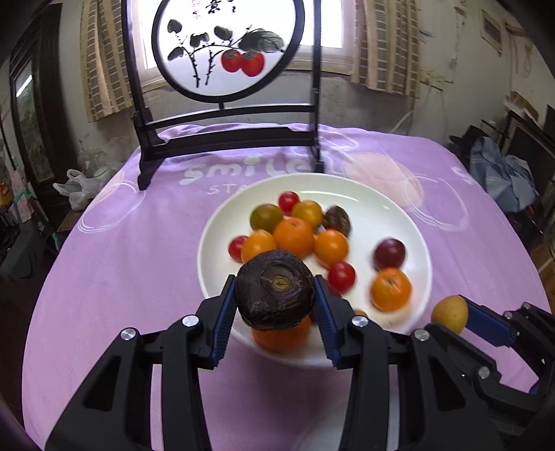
1. If the camera had to face the dark screen stand located at <155, 149> squarely, which way would it rotate, right or left?
left
2. Suppose the lens faces south horizontally: is the white plate located at <376, 218> more to the west or east of the image centre?
west
